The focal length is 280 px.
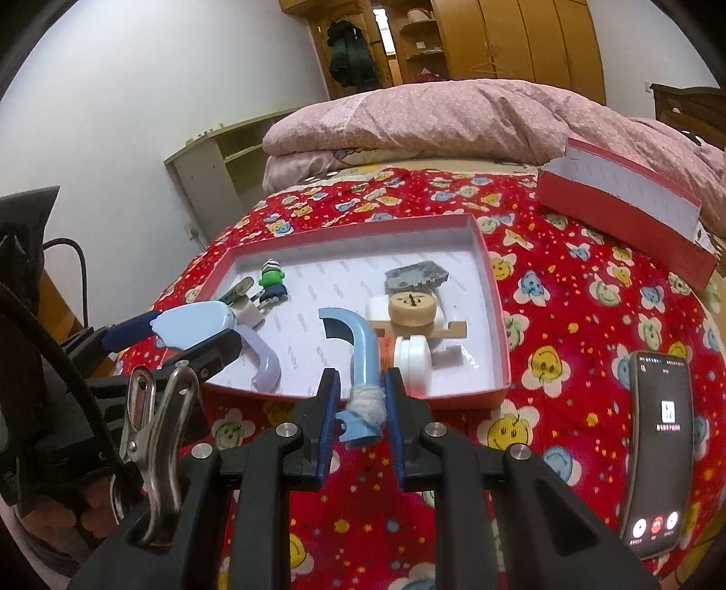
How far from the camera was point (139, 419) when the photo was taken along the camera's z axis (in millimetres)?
72

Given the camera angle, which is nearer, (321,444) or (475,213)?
(321,444)

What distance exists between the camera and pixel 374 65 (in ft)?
6.68

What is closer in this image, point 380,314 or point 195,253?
point 380,314

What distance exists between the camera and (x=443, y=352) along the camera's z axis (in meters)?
0.19

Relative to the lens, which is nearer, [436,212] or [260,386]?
[260,386]

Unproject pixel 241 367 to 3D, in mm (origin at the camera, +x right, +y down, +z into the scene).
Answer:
(-105, 54, 220)

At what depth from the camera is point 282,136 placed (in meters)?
0.69

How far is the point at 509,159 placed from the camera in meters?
0.53

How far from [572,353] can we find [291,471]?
0.19m

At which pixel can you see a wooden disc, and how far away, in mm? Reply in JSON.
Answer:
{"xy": [410, 306], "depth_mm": 170}

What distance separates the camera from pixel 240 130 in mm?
1257

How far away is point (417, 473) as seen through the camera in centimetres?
6.5

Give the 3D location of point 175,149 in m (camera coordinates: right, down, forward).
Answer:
(-1.028, -0.853, 1.097)

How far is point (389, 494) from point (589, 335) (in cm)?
17.9

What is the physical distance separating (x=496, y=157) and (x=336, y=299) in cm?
56.4

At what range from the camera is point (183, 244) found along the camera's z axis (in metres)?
1.28

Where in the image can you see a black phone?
[658,454]
